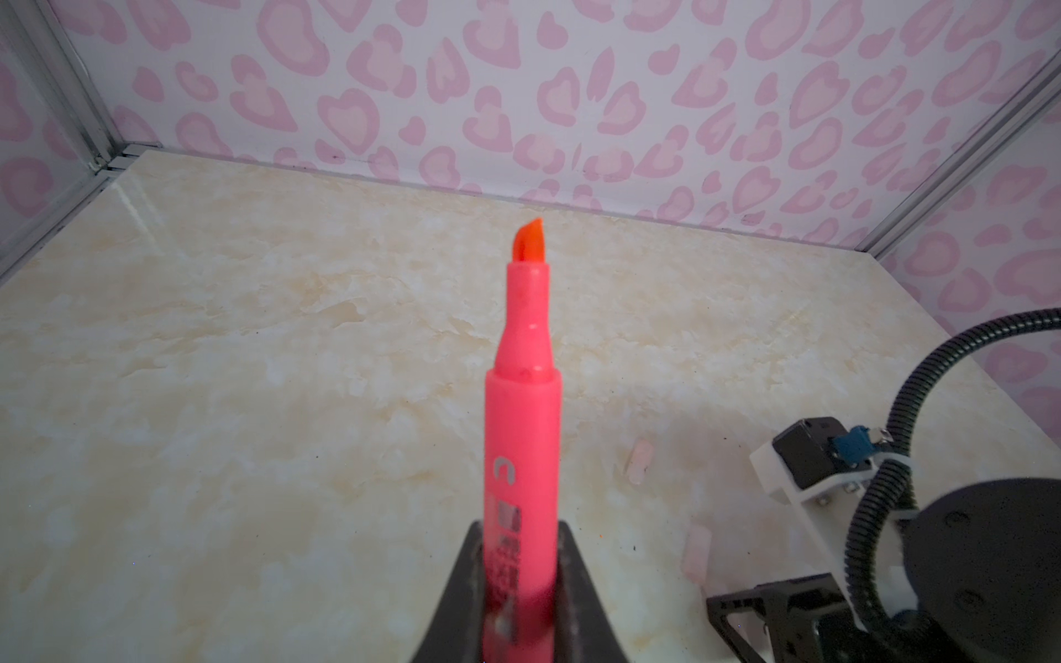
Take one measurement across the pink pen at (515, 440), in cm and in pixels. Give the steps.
Actual size ≈ 1.4 cm
Edges: (485, 440), (559, 441)
Size in pixels = √((559 - 485)² + (441 - 440)²) = 74 px
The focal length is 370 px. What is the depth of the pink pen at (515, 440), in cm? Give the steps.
Depth = focal length × actual size / size in pixels = 370 × 1.4 / 74 = 7.0 cm
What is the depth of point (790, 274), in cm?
56.7
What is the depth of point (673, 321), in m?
0.447
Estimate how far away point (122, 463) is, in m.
0.248
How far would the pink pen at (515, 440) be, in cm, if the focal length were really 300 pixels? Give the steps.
Depth = focal length × actual size / size in pixels = 300 × 1.4 / 74 = 5.7 cm
